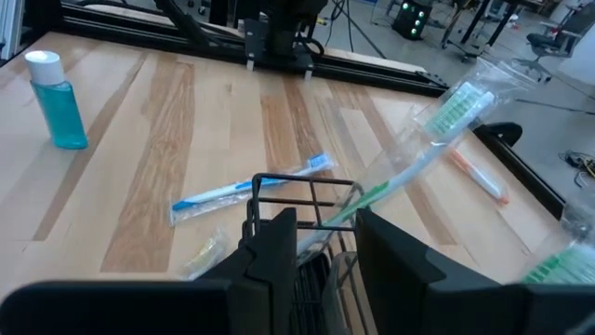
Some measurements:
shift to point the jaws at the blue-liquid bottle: Left: 221 mm and up: 31 mm.
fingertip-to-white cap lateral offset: Left: 217 mm.
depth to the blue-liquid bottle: 256 mm.
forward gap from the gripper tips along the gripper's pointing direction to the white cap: 161 mm.
